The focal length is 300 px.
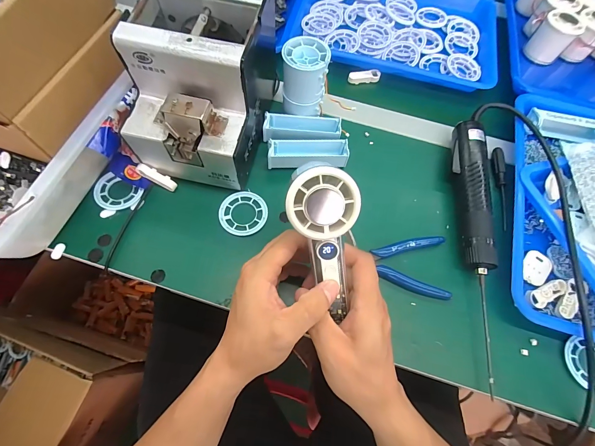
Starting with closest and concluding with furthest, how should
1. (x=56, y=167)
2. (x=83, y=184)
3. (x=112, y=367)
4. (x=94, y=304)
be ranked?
(x=56, y=167)
(x=83, y=184)
(x=112, y=367)
(x=94, y=304)

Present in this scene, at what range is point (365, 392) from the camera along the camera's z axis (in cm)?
24.8

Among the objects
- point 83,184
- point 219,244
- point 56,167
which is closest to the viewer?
point 56,167

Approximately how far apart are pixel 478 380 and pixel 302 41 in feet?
1.379

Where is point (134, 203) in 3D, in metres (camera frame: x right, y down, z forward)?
(-0.196, -0.023, 0.362)

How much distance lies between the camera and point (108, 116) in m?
0.315

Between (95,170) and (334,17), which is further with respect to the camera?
(334,17)

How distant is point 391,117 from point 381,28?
0.179 meters

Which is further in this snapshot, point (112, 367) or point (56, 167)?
point (112, 367)

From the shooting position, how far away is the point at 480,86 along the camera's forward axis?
46.1 centimetres

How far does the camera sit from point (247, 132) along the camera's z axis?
1.109ft

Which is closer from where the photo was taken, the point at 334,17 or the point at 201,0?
the point at 201,0

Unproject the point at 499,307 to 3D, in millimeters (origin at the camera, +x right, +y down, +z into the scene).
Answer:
(225, 94, 337)

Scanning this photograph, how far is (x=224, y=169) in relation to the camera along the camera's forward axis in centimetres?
34.2

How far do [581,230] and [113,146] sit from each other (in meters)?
0.549

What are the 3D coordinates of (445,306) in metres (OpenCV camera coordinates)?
(0.168, 0.095, 0.343)

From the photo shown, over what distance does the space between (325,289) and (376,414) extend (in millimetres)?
114

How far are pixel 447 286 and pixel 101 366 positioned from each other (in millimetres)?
783

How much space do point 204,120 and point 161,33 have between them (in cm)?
8.3

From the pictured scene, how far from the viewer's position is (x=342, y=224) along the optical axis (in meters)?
0.239

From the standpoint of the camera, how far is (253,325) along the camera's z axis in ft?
0.808

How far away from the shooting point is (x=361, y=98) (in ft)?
1.606

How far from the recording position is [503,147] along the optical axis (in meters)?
0.416
